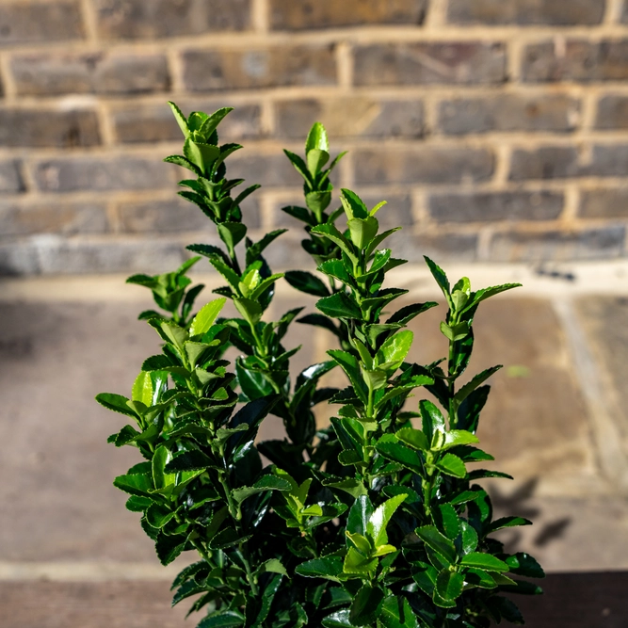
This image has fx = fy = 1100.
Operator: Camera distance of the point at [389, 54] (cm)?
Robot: about 145.0 cm
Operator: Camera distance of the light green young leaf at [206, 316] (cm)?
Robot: about 68.2 cm
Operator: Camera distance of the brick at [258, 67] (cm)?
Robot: about 146.2 cm
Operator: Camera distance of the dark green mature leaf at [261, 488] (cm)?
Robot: about 69.1 cm
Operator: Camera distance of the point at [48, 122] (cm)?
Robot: about 151.8 cm
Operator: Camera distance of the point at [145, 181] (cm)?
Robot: about 156.4 cm
